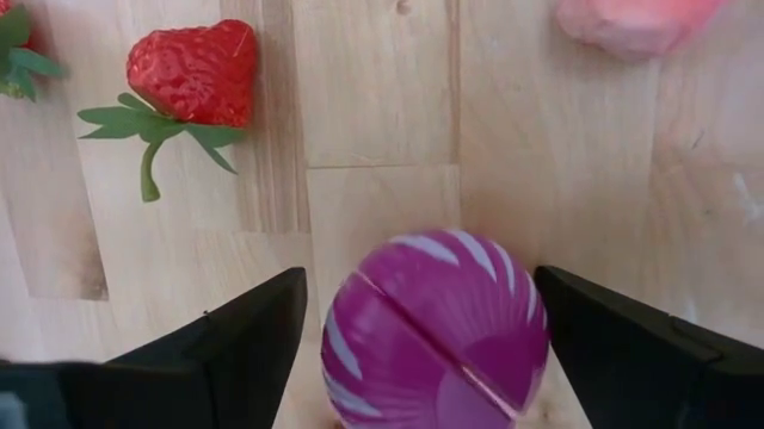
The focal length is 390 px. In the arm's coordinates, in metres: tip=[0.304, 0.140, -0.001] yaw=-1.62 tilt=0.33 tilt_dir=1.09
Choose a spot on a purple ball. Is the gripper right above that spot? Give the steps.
Purple ball: at (437, 324)
Where the gripper would land: (420, 282)
Error right in the image ≈ 0.010 m
Error up in the image ≈ 0.004 m
Image right, in the arm's axes = (cos(yaw), sin(yaw)) = (cos(-1.62), sin(-1.62)) = (-0.049, -0.999)
Image up, in the arm's axes = (-sin(yaw), cos(yaw)) = (0.999, -0.049)
Move = error right × image right + error up × image up = 0.010 × (-0.049, -0.999) + 0.004 × (0.999, -0.049) = (0.004, -0.010) m
Target = tip + move = (0.304, 0.140) + (0.004, -0.010) = (0.308, 0.130) m
Distance to move = √(0.004² + (-0.010)²) = 0.011 m
Lined up (within 0.02 m)? 0.011 < 0.02, so yes
